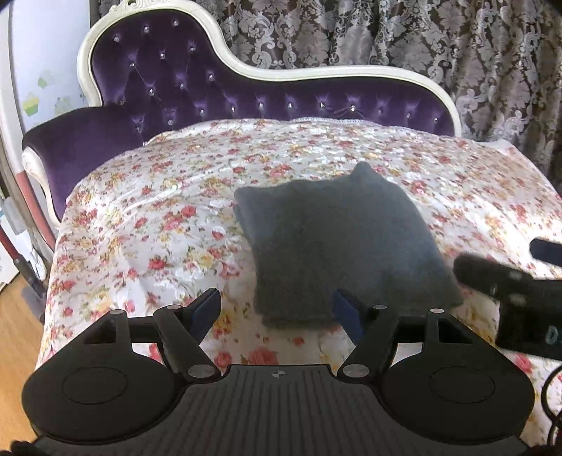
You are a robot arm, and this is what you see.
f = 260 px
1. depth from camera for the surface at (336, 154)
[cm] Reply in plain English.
Maybe 51.7 cm.
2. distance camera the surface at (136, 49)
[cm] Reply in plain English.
That's 57.9 cm.
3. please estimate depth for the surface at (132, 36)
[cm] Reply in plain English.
Around 55.0 cm.
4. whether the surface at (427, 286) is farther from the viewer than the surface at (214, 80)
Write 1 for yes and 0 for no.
0
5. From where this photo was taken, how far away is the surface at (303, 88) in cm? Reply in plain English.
I'd estimate 72.0 cm.
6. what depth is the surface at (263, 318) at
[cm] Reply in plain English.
Looks like 22.2 cm.
